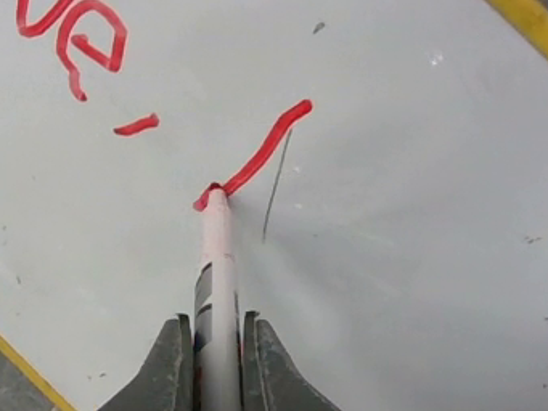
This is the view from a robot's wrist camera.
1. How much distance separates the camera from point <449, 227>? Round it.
~7 inches
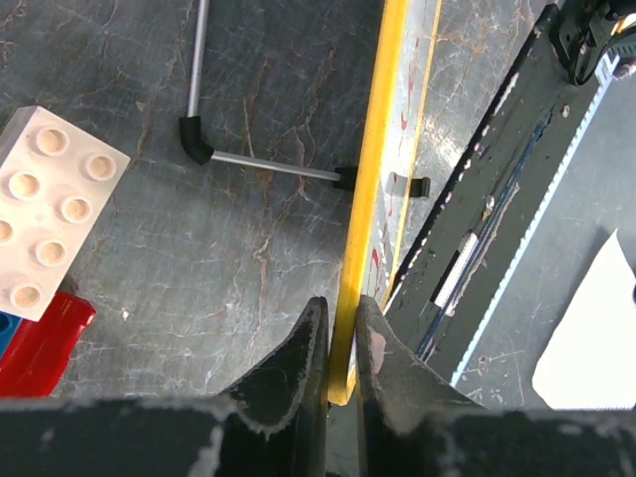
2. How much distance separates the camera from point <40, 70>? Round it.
~9 inches
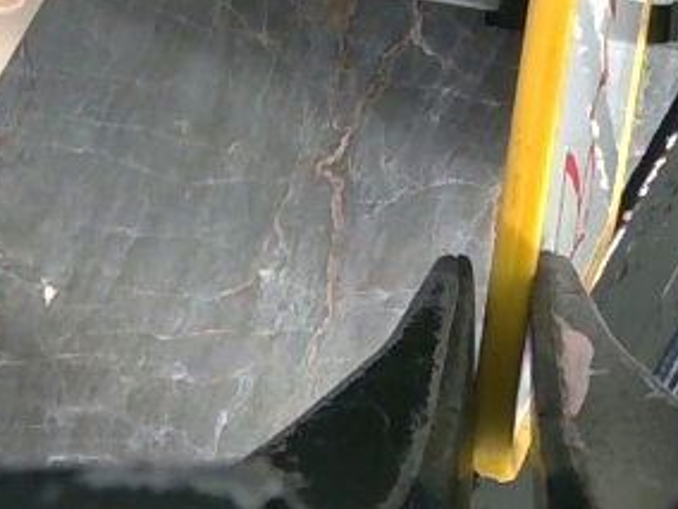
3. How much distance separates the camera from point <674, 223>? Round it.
~15 inches
